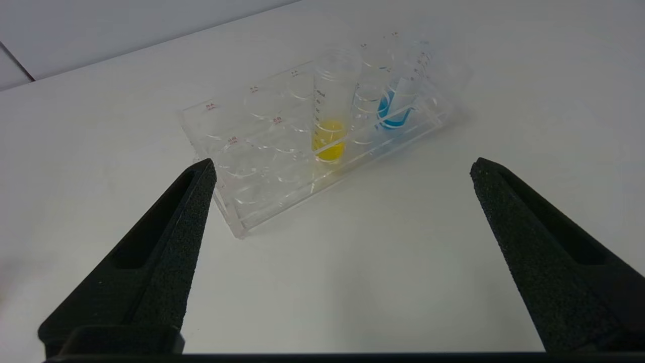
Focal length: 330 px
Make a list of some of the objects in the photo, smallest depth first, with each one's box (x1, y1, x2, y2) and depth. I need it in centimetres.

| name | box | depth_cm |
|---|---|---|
| tube with yellow liquid | [312, 47, 362, 163] | 20.2 |
| tube with blue liquid | [379, 42, 430, 129] | 24.2 |
| clear plastic tube rack | [180, 33, 470, 238] | 31.4 |

